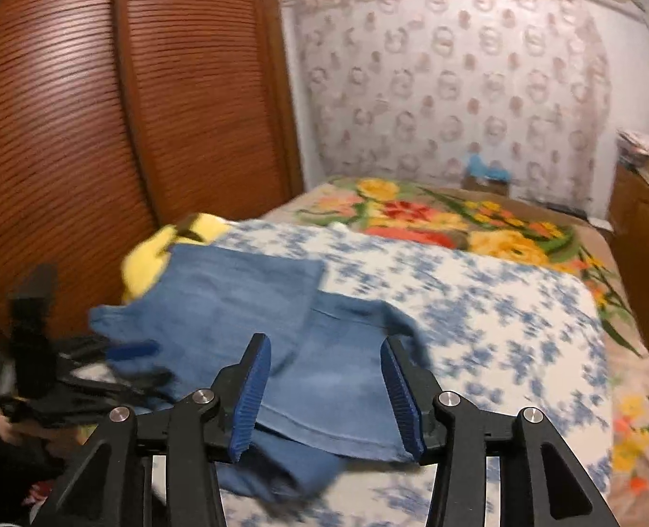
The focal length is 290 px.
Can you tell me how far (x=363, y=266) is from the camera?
17.09 inches

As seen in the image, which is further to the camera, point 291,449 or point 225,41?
point 225,41

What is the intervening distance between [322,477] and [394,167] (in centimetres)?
219.2

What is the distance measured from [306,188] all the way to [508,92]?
1.836 metres

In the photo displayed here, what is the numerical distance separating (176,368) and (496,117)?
210.5 cm

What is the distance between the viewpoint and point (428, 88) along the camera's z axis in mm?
1652

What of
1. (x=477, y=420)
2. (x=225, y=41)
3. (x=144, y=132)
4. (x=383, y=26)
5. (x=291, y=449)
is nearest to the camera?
(x=477, y=420)

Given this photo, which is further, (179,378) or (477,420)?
(179,378)

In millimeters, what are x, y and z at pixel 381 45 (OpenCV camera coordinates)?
(398, -1521, 1608)

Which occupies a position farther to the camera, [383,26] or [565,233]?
[383,26]

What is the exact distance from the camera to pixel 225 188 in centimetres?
113.0

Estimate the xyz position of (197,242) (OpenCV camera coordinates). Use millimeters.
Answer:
(-347, -59, 749)

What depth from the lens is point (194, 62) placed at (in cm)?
82.1

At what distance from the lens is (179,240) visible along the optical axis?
0.738 metres

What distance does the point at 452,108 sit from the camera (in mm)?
1656

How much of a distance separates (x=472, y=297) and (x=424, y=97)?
186.8 cm

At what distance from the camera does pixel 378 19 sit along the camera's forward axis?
1.495m

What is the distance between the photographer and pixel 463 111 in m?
1.629

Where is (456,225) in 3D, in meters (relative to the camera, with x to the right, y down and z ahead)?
(0.527, -0.150, 1.083)

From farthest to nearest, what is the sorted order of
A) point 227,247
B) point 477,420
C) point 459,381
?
1. point 227,247
2. point 459,381
3. point 477,420

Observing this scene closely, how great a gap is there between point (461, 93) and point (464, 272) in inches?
70.43

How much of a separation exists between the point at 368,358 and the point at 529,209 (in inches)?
50.85

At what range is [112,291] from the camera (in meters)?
0.789
